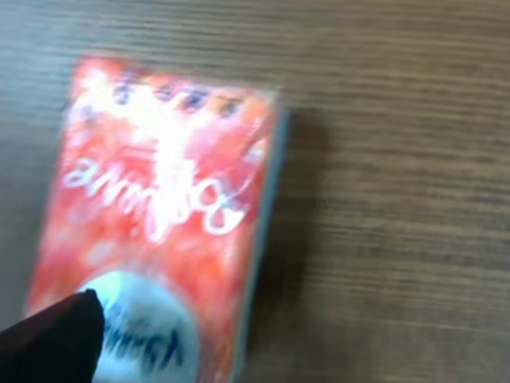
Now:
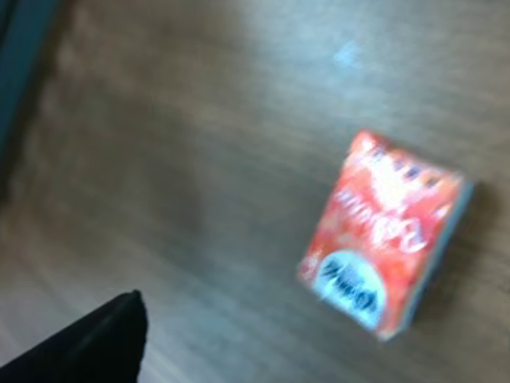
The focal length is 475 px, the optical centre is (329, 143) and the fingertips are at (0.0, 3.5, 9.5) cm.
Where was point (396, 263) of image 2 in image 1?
[205, 257]
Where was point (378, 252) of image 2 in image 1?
[168, 250]
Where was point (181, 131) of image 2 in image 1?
out of view
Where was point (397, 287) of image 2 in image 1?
[214, 302]
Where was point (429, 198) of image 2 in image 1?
[232, 133]
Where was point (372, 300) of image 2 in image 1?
[175, 343]
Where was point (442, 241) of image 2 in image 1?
[266, 200]
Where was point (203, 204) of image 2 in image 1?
out of view
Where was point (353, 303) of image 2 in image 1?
[141, 364]
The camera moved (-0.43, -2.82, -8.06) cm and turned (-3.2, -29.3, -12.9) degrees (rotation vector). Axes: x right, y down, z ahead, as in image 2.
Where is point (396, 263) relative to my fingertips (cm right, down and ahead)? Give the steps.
Same point in image 1: (205, 257)
Lens distortion: small
With the camera's turn undone = (205, 257) rotated by (3.2, 29.3, 12.9) degrees = (432, 225)
Disparity in y = 225 − 263 = -38 px
Pixels from centre = 225 − 143 = 82 px
Depth = (focal length × move down − pixels from centre × move ahead) / disparity = (475 × (-2.82) − 82 × (-8.06)) / (-38) = (-1339.5 − (-660.92)) / (-38) = -678.58 / (-38) = 17.9 cm
Right of the camera = (x − centre x) × depth / focal length = (396 − 329) × 17.9 / 475 = 2.5 cm
Down from the camera = (y − centre y) × depth / focal length = (263 − 143) × 17.9 / 475 = 4.5 cm
Offset = (right, down, depth) − fingertips = (2.5, 4.5, 17.9) − (0.0, 3.5, 9.5) = (2.5, 1.0, 8.4) cm
Would closing now pinch that exact spot? no
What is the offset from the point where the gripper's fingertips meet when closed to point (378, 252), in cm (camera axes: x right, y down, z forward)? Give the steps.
Same point in image 1: (168, 250)
Lens distortion: small
With the camera's turn undone = (168, 250) rotated by (3.2, 29.3, 12.9) degrees = (400, 208)
Disparity in y = 208 − 252 = -44 px
Pixels from centre = 208 − 143 = 65 px
Depth = (focal length × move down − pixels from centre × move ahead) / disparity = (475 × (-2.82) − 65 × (-8.06)) / (-44) = (-1339.5 − (-523.9)) / (-44) = -815.6 / (-44) = 18.5 cm
Right of the camera = (x − centre x) × depth / focal length = (378 − 329) × 18.5 / 475 = 1.9 cm
Down from the camera = (y − centre y) × depth / focal length = (252 − 143) × 18.5 / 475 = 4.2 cm
Offset = (right, down, depth) − fingertips = (1.9, 4.2, 18.5) − (0.0, 3.5, 9.5) = (1.9, 0.7, 9.0) cm
Would closing now pinch that exact spot? no
